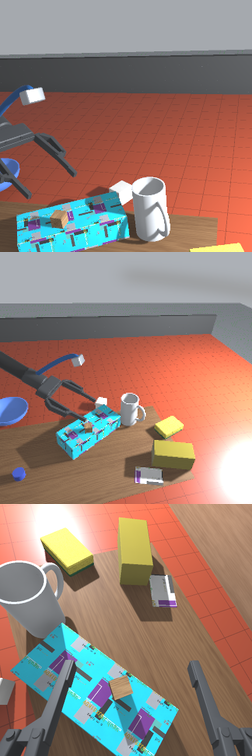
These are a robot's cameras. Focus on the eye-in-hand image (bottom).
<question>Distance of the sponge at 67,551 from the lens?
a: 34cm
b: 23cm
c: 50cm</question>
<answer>a</answer>
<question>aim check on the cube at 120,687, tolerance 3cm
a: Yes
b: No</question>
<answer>b</answer>
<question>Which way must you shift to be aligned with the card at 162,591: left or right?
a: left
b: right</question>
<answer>b</answer>
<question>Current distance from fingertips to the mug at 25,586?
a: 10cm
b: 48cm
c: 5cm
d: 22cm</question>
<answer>d</answer>
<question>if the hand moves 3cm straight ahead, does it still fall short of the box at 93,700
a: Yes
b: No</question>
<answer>b</answer>
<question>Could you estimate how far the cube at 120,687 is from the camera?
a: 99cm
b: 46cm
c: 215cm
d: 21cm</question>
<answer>d</answer>
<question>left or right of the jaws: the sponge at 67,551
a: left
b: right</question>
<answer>a</answer>
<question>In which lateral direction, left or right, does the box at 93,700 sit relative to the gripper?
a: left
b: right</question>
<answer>a</answer>
